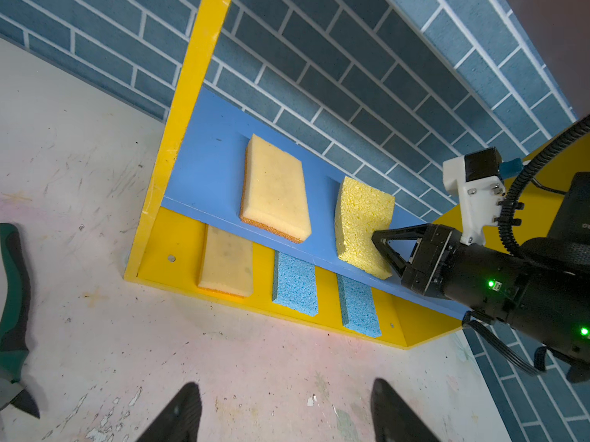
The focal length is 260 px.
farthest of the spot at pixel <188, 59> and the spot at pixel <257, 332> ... The spot at pixel <257, 332>.
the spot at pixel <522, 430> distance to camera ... 59.0 cm.
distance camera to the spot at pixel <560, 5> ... 24.8 cm.
